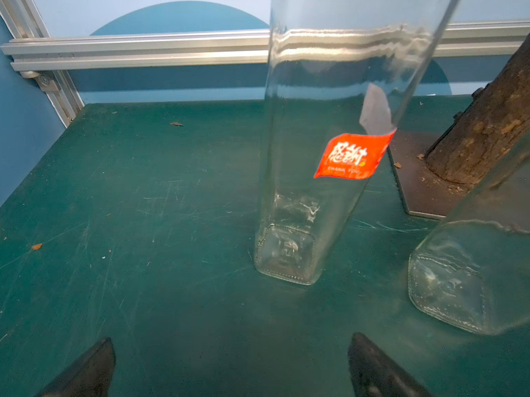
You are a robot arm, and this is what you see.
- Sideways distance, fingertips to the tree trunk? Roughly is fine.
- Right: 22 cm.
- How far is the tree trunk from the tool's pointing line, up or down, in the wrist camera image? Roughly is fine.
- Up: 7 cm.
